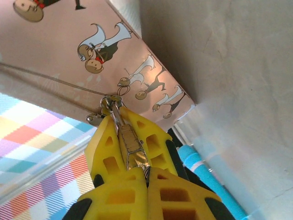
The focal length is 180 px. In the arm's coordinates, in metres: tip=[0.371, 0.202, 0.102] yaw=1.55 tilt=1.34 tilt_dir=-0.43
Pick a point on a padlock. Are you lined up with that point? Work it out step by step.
Padlock: at (131, 145)
Where the gripper would land if lowered vertically: (287, 94)
Offset right in the image: about -0.017 m
Offset up in the image: about -0.017 m
Image right, in the arm's axes = (cos(yaw), sin(yaw)) = (cos(1.55), sin(1.55)) = (0.021, 1.000)
Image up, in the arm's axes = (-sin(yaw), cos(yaw)) = (-1.000, 0.021)
Move = offset right * image right + offset up * image up = -0.017 * (0.021, 1.000) + (-0.017) * (-1.000, 0.021) = (0.017, -0.017) m
New position = tip + move = (0.371, 0.202) + (0.017, -0.017) = (0.388, 0.185) m
Length of the move = sqrt(0.017^2 + (-0.017)^2) = 0.024 m
Lined up (within 0.02 m)? 0.024 >= 0.02, so no
